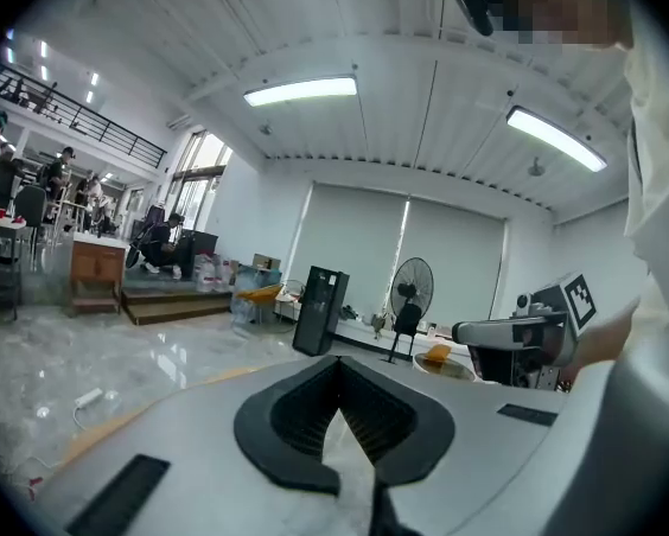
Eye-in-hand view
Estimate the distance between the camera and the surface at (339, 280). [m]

2.10

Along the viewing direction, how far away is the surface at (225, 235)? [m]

3.55

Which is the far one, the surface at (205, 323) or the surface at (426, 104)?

surface at (205, 323)

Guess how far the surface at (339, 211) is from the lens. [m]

3.05

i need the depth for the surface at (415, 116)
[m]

1.50

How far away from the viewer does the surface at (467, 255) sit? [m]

2.48

